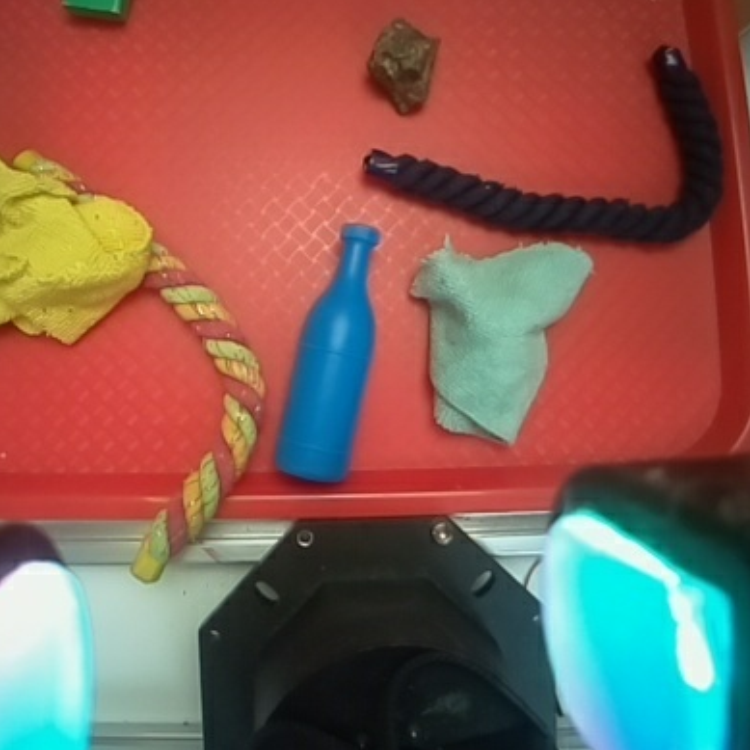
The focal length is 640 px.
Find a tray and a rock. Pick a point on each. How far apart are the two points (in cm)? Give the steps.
Tray: pixel (259, 80), depth ≈ 31.4 cm
Rock: pixel (405, 64), depth ≈ 30.0 cm
Difference across the image ≈ 7.1 cm
Depth difference = 31.4 − 30.0 = 1.4 cm
Distance = √(difference across the image² + depth difference²) = √(7.1² + 1.4²) = 7.2 cm
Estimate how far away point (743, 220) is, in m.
0.294
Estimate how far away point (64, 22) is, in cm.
31.5
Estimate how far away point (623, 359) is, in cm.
30.4
